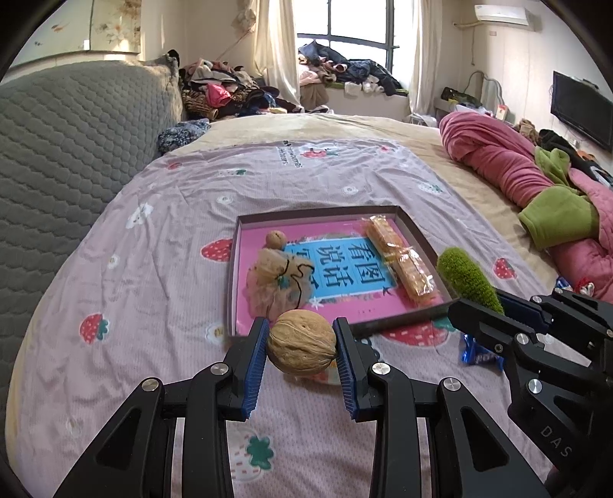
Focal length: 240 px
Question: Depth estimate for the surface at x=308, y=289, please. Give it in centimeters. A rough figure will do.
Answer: The camera is 29 centimeters from the surface at x=308, y=289.

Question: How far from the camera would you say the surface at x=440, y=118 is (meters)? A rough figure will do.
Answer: Around 2.20 meters.

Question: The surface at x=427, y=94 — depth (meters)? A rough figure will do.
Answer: Around 2.03 meters.

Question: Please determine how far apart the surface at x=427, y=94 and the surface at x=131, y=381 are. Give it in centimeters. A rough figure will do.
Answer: Around 333 centimeters, point to point.

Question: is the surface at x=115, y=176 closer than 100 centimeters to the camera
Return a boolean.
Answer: True

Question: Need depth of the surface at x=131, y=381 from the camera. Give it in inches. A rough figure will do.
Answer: 8 inches or so.

